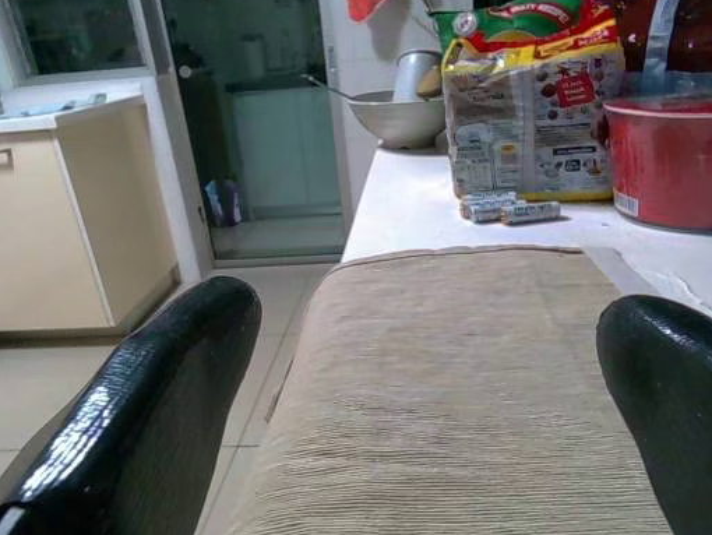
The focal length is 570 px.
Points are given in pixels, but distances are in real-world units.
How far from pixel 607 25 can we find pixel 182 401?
0.470 m

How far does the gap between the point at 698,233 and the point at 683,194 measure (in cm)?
3.1

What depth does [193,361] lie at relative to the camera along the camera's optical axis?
0.250ft

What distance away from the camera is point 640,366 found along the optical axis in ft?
0.284

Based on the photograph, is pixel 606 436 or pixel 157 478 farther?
pixel 606 436

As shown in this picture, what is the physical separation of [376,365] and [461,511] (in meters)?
0.094

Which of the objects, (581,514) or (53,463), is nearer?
(53,463)

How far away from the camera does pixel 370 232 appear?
0.437 m

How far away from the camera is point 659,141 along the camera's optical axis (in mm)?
366

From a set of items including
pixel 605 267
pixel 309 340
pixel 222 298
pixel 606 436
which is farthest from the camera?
pixel 605 267

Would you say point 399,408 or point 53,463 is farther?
point 399,408

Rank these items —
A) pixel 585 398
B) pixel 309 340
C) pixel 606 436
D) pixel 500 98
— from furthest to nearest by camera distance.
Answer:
pixel 500 98
pixel 309 340
pixel 585 398
pixel 606 436

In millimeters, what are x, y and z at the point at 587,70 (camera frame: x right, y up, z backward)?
(179, 152, -424)

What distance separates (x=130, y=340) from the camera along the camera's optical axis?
0.076 m

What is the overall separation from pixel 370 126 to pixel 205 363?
66.6cm

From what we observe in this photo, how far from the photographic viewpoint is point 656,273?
32.6cm

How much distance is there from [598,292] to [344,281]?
15.1cm

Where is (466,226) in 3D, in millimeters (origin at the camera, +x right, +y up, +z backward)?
(87, 32, -434)

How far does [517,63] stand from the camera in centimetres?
44.5

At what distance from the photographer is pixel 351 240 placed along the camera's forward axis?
1.404ft

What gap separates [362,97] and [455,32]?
243 millimetres

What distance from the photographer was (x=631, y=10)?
0.470 metres

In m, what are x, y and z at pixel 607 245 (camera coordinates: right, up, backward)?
(0.172, 0.015, -0.374)
